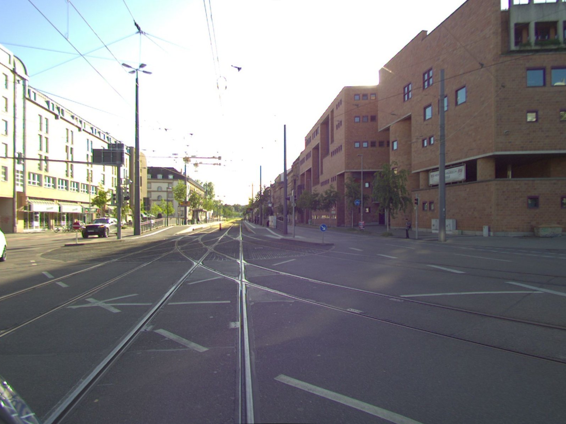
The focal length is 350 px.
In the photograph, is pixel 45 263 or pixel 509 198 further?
pixel 509 198

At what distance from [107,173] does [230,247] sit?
70.0m

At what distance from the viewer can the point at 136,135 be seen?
3052 centimetres

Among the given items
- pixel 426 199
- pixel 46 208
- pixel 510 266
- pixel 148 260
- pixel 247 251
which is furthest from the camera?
pixel 46 208

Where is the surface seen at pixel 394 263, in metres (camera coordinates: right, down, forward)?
(3.06, 1.39, 9.79)

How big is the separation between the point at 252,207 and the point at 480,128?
4770cm

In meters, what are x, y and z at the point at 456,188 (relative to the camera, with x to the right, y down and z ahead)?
(15.91, -2.07, 32.60)

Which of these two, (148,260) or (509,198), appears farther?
(509,198)

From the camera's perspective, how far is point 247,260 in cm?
1089

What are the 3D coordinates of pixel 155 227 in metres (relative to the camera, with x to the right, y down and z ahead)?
(-13.62, 1.62, 37.41)

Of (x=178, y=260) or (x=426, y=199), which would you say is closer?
(x=178, y=260)

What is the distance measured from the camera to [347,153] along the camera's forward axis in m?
54.1

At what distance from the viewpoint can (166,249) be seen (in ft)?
46.5

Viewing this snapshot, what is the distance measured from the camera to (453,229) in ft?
106

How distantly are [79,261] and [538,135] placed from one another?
106 feet

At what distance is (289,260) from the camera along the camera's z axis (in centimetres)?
1060

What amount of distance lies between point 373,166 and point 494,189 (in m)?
26.1

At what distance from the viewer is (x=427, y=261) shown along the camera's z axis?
1055 cm

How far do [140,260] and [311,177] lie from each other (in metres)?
70.7

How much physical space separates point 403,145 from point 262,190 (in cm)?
1869

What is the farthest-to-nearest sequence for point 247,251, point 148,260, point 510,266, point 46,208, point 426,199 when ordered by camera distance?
point 46,208, point 426,199, point 247,251, point 148,260, point 510,266

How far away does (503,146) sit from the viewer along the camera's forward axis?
28.1 m

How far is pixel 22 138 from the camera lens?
4599 cm
